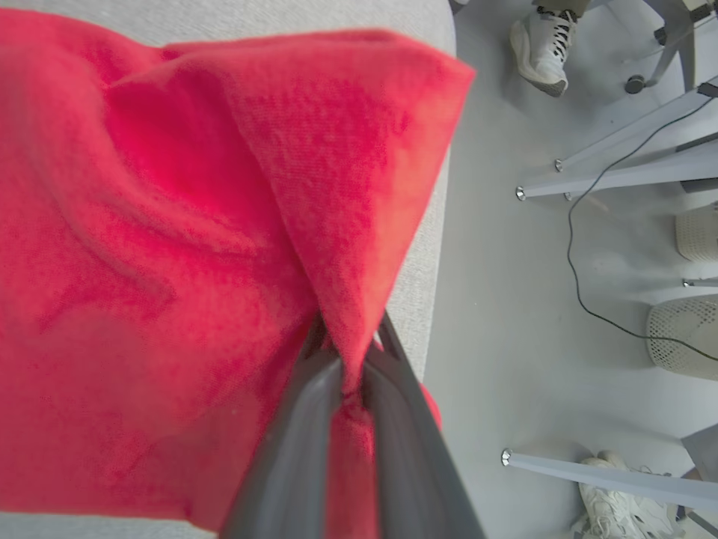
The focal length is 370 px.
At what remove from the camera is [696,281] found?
1.61 m

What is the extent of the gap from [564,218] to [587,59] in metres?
0.69

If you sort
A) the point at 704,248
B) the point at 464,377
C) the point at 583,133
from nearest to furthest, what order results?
the point at 464,377 < the point at 583,133 < the point at 704,248

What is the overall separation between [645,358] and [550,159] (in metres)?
0.81

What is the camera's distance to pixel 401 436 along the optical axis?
0.209 ft

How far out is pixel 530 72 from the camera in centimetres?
116.5

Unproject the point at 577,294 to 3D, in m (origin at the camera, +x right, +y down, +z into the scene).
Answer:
(0.689, 0.079, 1.192)

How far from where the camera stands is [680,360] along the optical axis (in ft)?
4.34

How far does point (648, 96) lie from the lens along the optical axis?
1.59 m

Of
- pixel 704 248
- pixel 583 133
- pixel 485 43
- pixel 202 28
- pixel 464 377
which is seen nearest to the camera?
pixel 202 28

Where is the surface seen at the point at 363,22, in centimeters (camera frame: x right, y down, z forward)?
(0.4, -17.7, 25.9)

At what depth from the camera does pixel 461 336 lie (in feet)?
2.82

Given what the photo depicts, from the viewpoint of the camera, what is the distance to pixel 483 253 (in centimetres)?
95.5

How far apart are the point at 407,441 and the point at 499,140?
1184 millimetres

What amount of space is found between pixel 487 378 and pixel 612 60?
1443 mm

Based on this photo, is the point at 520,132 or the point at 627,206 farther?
the point at 627,206

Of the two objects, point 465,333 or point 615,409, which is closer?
point 465,333

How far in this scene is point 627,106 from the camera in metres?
1.50

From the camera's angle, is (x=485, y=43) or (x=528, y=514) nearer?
(x=528, y=514)

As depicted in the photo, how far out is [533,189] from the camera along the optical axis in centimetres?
111.9

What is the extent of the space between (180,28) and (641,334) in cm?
168.0

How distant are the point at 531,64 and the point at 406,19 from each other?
108.7cm

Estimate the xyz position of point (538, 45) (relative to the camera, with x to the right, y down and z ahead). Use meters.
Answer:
(0.556, -0.696, 1.146)
